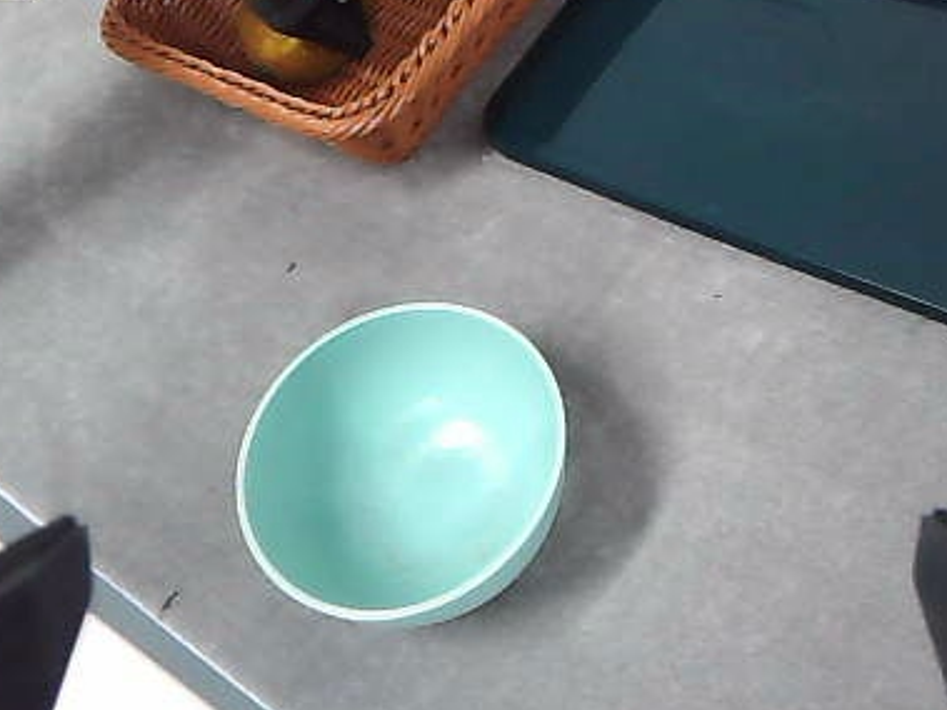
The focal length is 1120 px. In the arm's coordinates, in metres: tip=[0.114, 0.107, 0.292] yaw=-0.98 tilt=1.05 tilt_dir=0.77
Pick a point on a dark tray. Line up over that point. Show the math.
Dark tray: pixel (923, 143)
Where the gripper would land: below the picture
Offset right in the picture ~ 0.105 m
Offset up in the picture ~ 0.284 m
Picture right, in the arm's axes = (cos(yaw), sin(yaw)) = (cos(-0.98), sin(-0.98)) = (0.557, -0.830)
Picture up, in the arm's axes = (-sin(yaw), cos(yaw)) = (0.830, 0.557)
Move = offset right * picture right + offset up * picture up = 0.105 * (0.557, -0.830) + 0.284 * (0.830, 0.557) = (0.294, 0.071) m
Goal = tip + move = (0.114, 0.107) + (0.294, 0.071) = (0.408, 0.178) m
Length of the move = sqrt(0.294**2 + 0.071**2) = 0.302 m
Lined up before moving (within 0.02 m)? 0.302 >= 0.02, so no
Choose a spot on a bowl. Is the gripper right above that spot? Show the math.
Bowl: pixel (401, 456)
Where the gripper would land: below the picture
Offset right in the picture ~ -0.117 m
Offset up in the picture ~ 0.164 m
Picture right, in the arm's axes = (cos(yaw), sin(yaw)) = (cos(-0.98), sin(-0.98)) = (0.557, -0.830)
Picture up, in the arm's axes = (-sin(yaw), cos(yaw)) = (0.830, 0.557)
Move = offset right * picture right + offset up * picture up = -0.117 * (0.557, -0.830) + 0.164 * (0.830, 0.557) = (0.071, 0.188) m
Goal = tip + move = (0.114, 0.107) + (0.071, 0.188) = (0.185, 0.295) m
Length of the move = sqrt(0.071**2 + 0.188**2) = 0.201 m
Lined up (within 0.02 m)? 0.201 >= 0.02, so no
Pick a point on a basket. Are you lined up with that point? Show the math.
Basket: pixel (436, 51)
Where the gripper would land: below the picture
Offset right in the picture ~ -0.090 m
Offset up in the picture ~ 0.326 m
Picture right, in the arm's axes = (cos(yaw), sin(yaw)) = (cos(-0.98), sin(-0.98)) = (0.557, -0.830)
Picture up, in the arm's axes = (-sin(yaw), cos(yaw)) = (0.830, 0.557)
Move = offset right * picture right + offset up * picture up = -0.090 * (0.557, -0.830) + 0.326 * (0.830, 0.557) = (0.220, 0.256) m
Goal = tip + move = (0.114, 0.107) + (0.220, 0.256) = (0.334, 0.363) m
Length of the move = sqrt(0.220**2 + 0.256**2) = 0.338 m
Lined up (within 0.02 m)? 0.338 >= 0.02, so no
